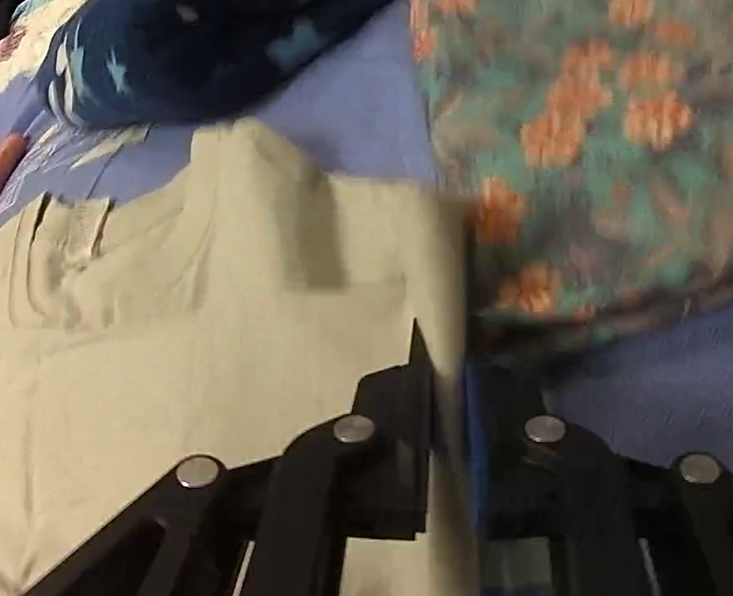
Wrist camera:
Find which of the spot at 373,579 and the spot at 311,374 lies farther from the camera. the spot at 311,374
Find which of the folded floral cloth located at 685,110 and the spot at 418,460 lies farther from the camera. the folded floral cloth located at 685,110
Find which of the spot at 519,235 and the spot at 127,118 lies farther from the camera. the spot at 127,118
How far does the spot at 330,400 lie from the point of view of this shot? 13.8 cm
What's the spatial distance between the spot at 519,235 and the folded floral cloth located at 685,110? 6.6 cm
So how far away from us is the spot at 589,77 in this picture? 14.3 cm
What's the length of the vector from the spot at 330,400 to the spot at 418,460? 6.0 cm
